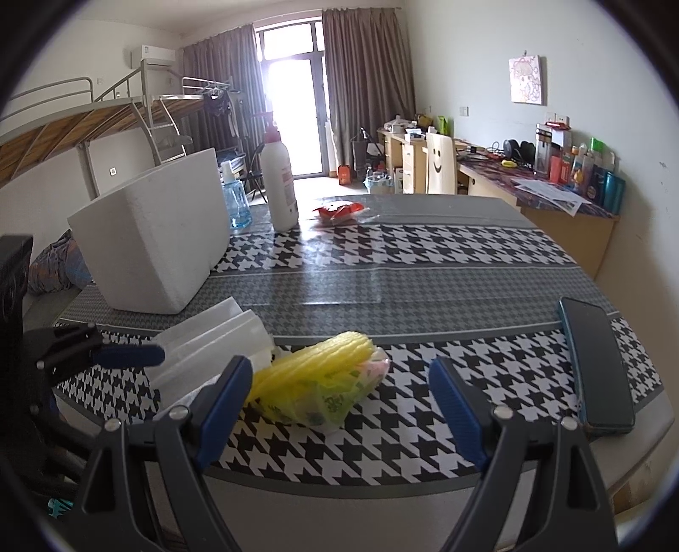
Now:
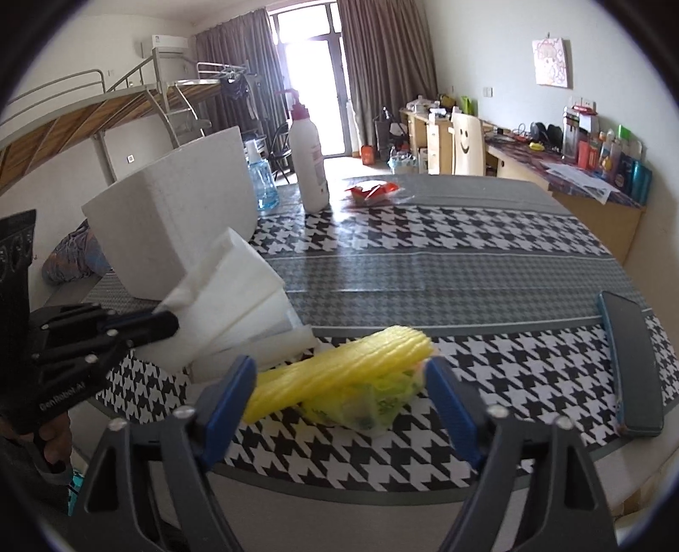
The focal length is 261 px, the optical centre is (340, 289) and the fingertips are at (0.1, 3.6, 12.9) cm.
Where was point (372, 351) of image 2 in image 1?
[318, 352]
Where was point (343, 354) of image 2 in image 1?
[296, 357]
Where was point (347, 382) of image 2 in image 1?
[295, 380]
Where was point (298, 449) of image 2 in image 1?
[258, 445]
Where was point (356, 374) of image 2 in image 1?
[303, 373]
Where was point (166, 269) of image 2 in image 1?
[144, 282]
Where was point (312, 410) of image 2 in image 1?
[268, 407]
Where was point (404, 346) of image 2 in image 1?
[346, 347]
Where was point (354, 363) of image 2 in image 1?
[301, 363]
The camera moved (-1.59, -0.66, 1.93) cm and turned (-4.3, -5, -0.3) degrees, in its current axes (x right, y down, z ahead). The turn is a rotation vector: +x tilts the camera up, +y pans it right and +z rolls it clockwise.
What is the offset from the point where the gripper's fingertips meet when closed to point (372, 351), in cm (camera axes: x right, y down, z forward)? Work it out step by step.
In image 1: (318, 352)
Lens distortion: small
Without the rotation = (318, 352) rotated by (4.3, 5, 0.3) degrees = (341, 331)
Parallax in x = 341 - 372 = -31 px
Pixels from centre = 341 - 340 = 1 px
Depth = (focal length × move right - pixels from centre × move ahead) / parallax = (261 × (-1.59) - 1 × 1.93) / (-31) = (-414.99 - 1.93) / (-31) = -416.92 / (-31) = 13.4 cm
Right of the camera = (x - centre x) × depth / focal length = (372 - 340) × 13.4 / 261 = 1.6 cm
Down from the camera = (y - centre y) × depth / focal length = (351 - 289) × 13.4 / 261 = 3.2 cm
Offset = (right, down, depth) - fingertips = (1.6, 3.2, 13.4) - (0.1, 3.6, 12.9) = (1.5, -0.4, 0.5) cm
Between the fingers? maybe
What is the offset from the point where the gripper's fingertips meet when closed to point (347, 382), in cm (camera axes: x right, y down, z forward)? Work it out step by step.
In image 1: (295, 380)
Lens distortion: too large to triangulate
Depth ≈ 12.4 cm
Right of the camera ≈ 0.4 cm
Down from the camera ≈ 4.6 cm
Offset = (right, down, depth) - fingertips = (0.4, 4.6, 12.4) - (0.1, 3.6, 12.9) = (0.3, 1.0, -0.5) cm
Between the fingers? yes
